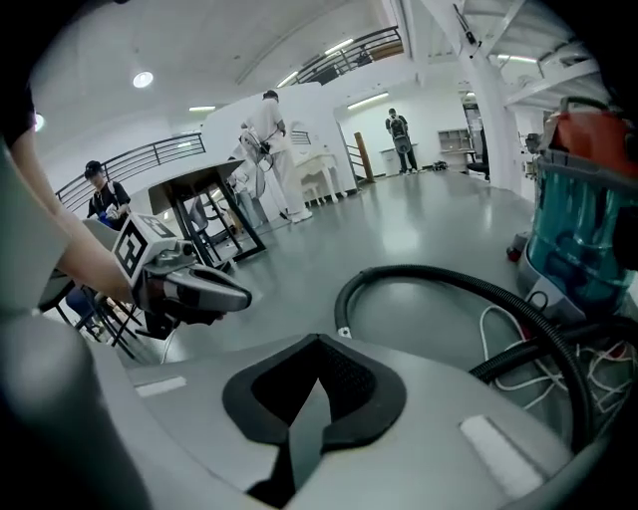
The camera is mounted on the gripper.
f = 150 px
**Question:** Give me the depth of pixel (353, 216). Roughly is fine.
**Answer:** Relative to the camera, pixel (353, 216) sits at a depth of 1294 mm.

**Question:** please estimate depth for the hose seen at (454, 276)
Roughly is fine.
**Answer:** The hose seen at (454, 276) is at a depth of 327 mm.

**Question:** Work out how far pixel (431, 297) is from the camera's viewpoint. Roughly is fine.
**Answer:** The camera depth at pixel (431, 297) is 360 mm.

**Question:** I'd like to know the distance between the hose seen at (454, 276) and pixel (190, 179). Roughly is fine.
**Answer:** Straight-line distance, the hose seen at (454, 276) to pixel (190, 179): 1362 mm.

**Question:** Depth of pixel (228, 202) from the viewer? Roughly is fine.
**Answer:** From the viewpoint of this photo, pixel (228, 202) is 1042 mm away.

